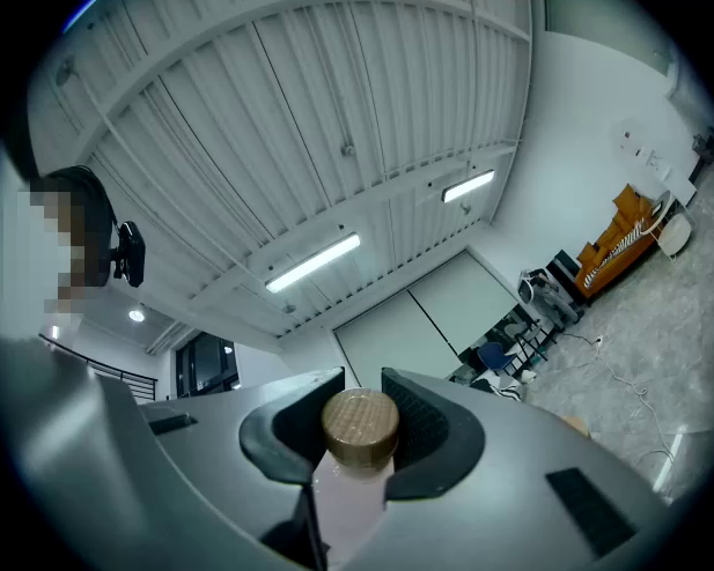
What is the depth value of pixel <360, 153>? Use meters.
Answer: 1.466 m
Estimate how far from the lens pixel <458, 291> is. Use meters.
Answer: 3.202 m
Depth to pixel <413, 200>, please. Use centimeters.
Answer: 219.3 cm
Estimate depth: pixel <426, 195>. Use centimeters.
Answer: 221.2 cm
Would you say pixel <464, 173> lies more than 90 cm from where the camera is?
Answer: Yes
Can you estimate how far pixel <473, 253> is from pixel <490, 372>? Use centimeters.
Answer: 247.4 cm
